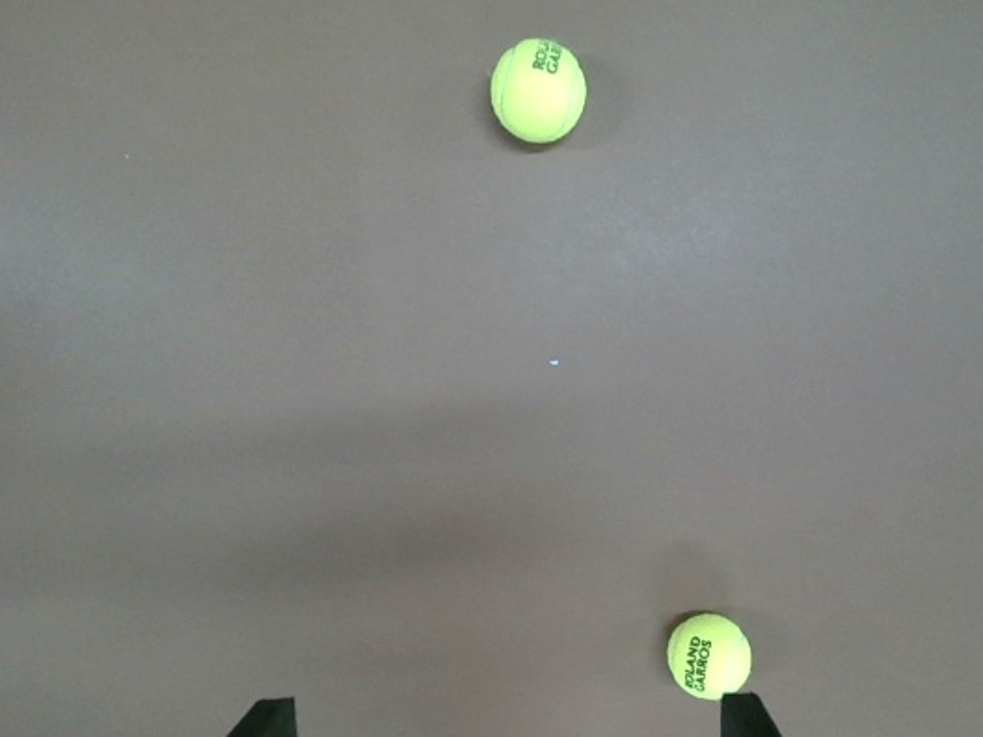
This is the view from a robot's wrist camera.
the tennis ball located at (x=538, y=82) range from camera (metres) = 0.492
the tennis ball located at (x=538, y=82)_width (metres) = 0.067
